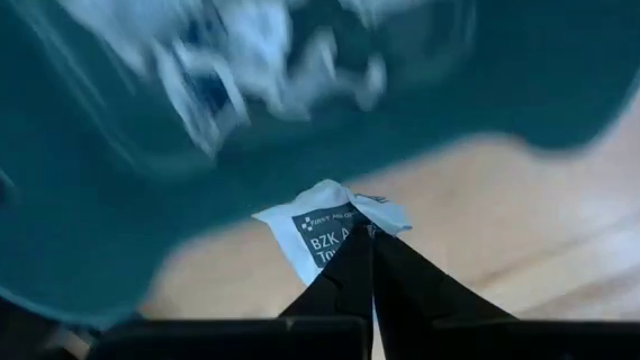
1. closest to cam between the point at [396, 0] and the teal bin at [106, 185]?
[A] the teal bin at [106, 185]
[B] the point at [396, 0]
[B]
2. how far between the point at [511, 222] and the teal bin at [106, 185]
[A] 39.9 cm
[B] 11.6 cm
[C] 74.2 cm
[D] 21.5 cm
[D]
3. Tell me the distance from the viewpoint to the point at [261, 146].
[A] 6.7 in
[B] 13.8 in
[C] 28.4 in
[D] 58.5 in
[A]
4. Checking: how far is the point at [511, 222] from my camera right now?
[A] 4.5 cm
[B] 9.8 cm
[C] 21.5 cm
[C]
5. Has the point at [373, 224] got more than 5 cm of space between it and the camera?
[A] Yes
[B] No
[A]
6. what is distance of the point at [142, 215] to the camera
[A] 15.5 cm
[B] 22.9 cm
[A]
